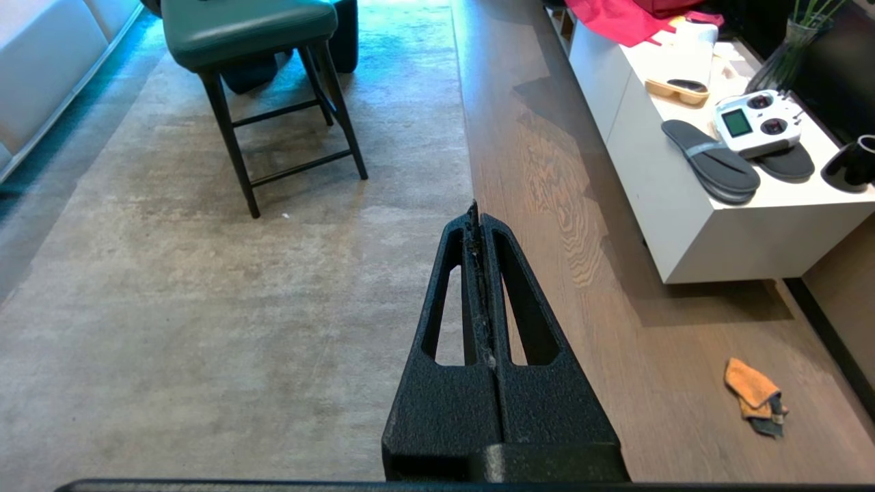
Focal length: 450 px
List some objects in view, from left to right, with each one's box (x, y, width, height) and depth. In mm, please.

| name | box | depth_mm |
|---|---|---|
| gray rug | [0, 0, 472, 492] | 1262 |
| green stool | [161, 0, 207, 218] | 1045 |
| white cabinet | [569, 22, 306, 262] | 1038 |
| gray shoe insole | [662, 120, 99, 84] | 967 |
| white remote controller | [714, 90, 89, 69] | 1019 |
| orange cloth | [725, 357, 54, 61] | 1090 |
| glass vase | [746, 16, 85, 78] | 1113 |
| gray shoe insole | [753, 144, 63, 38] | 993 |
| black mug | [821, 135, 54, 58] | 941 |

